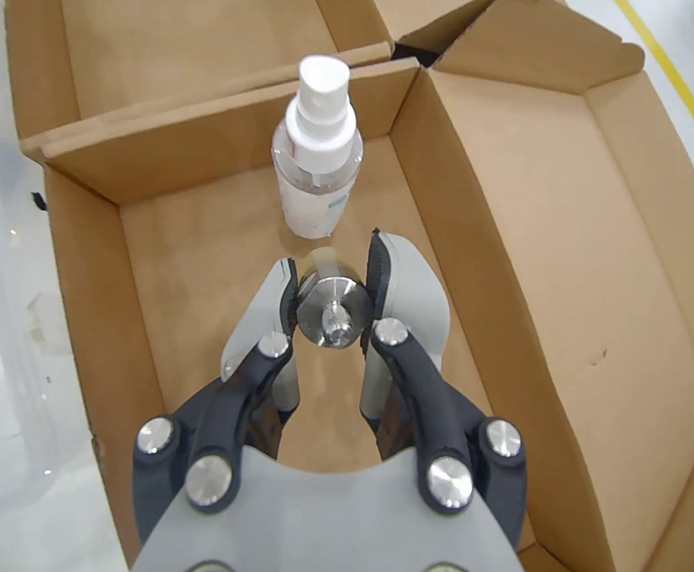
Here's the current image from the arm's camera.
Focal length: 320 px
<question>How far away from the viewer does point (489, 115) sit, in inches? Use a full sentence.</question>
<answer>The distance between the lens and point (489, 115) is 7.5in.</answer>
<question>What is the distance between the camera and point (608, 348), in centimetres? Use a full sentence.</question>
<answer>The estimated depth of point (608, 348) from the camera is 19.2cm.</answer>
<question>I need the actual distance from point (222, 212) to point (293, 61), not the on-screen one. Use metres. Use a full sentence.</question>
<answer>The distance of point (222, 212) from point (293, 61) is about 0.135m.</answer>
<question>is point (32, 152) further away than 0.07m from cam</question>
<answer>yes</answer>
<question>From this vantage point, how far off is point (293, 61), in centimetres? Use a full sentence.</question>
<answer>In camera coordinates, point (293, 61) has a depth of 23.6cm.</answer>
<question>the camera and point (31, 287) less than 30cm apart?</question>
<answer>yes</answer>
